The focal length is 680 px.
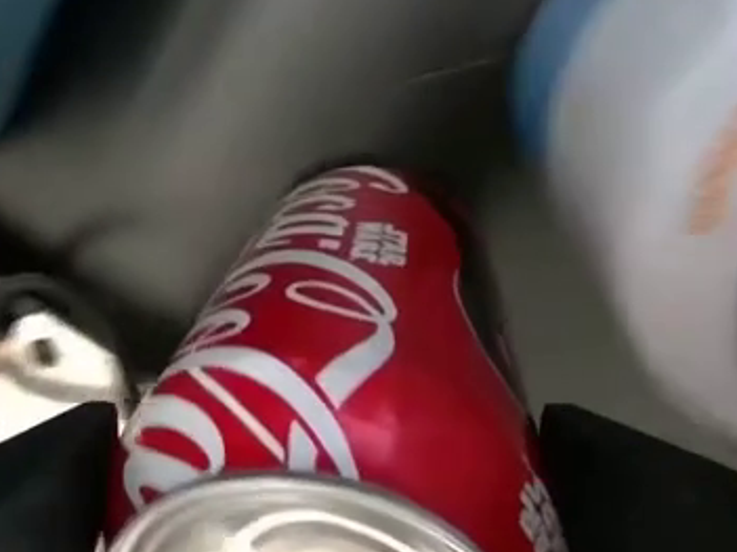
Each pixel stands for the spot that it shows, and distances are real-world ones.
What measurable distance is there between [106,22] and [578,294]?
139mm

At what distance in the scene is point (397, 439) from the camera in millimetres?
78

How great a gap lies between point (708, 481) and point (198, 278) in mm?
142

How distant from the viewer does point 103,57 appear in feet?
0.550

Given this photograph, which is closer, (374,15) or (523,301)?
(374,15)

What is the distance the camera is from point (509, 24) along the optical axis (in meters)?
0.162

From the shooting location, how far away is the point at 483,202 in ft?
0.583

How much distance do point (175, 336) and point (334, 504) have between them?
13.6 cm

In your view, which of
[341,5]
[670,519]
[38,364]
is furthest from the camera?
[38,364]

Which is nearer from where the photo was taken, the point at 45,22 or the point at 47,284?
the point at 45,22

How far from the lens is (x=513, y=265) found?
0.184 metres

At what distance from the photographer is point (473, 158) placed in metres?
0.173

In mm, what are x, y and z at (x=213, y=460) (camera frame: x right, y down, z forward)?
(-18, 22, 77)

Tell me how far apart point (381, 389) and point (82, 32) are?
134 millimetres

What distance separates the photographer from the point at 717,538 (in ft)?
0.241

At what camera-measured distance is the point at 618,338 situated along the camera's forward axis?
0.191m

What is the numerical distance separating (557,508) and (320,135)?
108mm

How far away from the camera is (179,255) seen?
18.9 cm

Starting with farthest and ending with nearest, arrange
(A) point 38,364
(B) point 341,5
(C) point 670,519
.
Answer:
(A) point 38,364 → (B) point 341,5 → (C) point 670,519

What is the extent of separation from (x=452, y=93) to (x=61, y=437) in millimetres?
122

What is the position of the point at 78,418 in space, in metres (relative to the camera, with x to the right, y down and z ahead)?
(-0.041, 0.020, 0.090)

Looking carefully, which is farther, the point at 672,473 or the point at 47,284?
the point at 47,284

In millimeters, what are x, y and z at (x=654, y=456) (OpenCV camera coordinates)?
(35, 22, 88)
